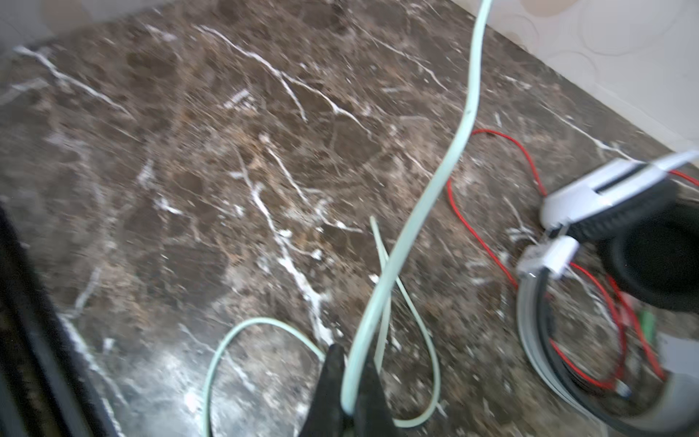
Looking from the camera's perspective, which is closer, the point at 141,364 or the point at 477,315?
the point at 141,364

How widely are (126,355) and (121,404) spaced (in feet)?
0.102

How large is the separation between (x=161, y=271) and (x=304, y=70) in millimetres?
296

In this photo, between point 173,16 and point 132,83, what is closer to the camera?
point 132,83

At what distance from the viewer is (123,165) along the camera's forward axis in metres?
0.262

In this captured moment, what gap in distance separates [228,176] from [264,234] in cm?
7.8

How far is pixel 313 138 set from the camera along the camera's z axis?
30.6 cm

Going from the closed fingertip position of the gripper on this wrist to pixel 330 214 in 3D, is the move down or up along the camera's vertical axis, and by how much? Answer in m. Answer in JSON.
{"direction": "up", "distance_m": 0.052}

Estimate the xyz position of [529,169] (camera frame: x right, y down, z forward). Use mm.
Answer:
(242, -57, 328)

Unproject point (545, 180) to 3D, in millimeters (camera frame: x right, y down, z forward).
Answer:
(261, -44, 324)

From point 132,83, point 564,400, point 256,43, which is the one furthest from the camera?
point 256,43

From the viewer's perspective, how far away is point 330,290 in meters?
0.235

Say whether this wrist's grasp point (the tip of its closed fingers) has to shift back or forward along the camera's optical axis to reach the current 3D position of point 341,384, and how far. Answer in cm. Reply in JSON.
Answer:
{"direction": "back", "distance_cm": 2.4}

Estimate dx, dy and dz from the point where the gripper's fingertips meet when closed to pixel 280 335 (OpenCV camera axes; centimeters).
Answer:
(-5.9, 4.8, 12.1)

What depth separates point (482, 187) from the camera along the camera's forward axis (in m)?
0.307

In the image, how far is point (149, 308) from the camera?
212 millimetres

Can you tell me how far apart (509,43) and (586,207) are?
369 mm

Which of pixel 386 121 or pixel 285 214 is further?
pixel 386 121

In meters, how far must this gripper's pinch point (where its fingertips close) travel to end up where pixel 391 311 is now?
0.150

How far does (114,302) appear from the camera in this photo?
8.29 inches

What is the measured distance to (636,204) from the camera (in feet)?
0.675

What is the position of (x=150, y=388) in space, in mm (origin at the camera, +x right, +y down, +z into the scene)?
(-155, 126, 191)

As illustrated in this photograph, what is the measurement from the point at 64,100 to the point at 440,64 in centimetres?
50.4

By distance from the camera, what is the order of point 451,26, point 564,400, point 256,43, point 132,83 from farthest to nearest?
point 451,26
point 256,43
point 132,83
point 564,400

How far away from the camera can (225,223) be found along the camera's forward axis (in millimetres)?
249

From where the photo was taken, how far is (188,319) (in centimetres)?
21.2

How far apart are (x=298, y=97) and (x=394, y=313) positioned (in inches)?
11.03
